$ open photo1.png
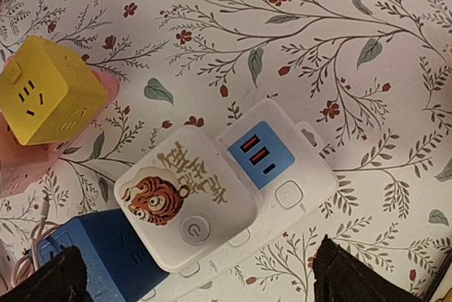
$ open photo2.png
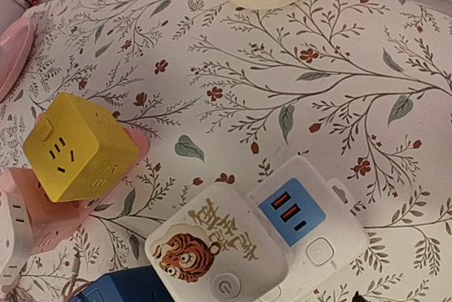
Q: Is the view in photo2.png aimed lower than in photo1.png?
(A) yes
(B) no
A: B
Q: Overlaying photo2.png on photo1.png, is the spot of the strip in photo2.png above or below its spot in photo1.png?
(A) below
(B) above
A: A
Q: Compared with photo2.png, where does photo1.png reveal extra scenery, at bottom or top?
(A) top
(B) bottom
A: B
